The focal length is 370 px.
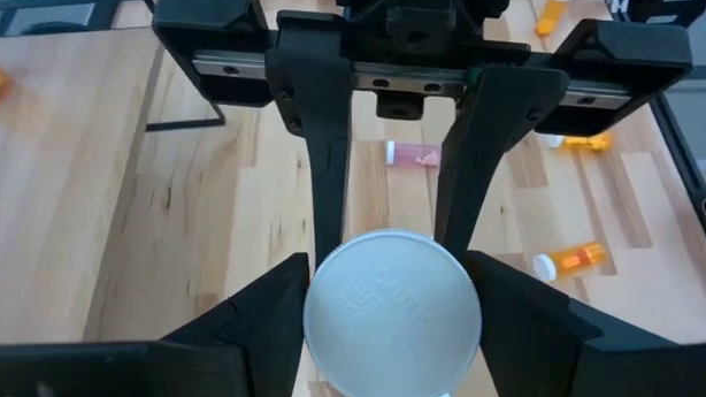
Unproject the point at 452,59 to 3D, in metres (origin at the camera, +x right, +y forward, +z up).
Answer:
(0.036, 0.135, 0.050)

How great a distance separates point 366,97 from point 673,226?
0.369 metres

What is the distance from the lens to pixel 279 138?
0.464 metres

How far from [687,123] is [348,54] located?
500 mm

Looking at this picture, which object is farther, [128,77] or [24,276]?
[128,77]

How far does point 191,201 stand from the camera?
434 millimetres

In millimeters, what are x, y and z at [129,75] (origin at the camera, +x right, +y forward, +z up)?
(-195, 322, 107)

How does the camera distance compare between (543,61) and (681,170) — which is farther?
(681,170)

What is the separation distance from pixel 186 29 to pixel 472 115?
104 mm

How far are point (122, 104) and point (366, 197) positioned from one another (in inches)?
9.81

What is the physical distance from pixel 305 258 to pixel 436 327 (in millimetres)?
40

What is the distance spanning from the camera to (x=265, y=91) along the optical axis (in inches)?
6.92

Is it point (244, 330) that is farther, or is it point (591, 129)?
point (591, 129)

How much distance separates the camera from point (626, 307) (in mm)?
355

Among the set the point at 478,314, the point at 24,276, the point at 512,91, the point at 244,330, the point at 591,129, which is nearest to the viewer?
the point at 244,330

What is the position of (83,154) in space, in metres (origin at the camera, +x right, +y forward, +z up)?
(-0.212, 0.288, 0.034)

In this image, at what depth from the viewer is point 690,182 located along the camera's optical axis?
0.403 m

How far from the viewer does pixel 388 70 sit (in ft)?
0.453

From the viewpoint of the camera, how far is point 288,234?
40.9 cm

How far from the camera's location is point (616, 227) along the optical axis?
0.390m

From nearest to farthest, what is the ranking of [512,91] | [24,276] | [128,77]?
[512,91] < [24,276] < [128,77]

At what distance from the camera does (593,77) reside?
135mm

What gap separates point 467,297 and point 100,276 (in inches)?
9.94
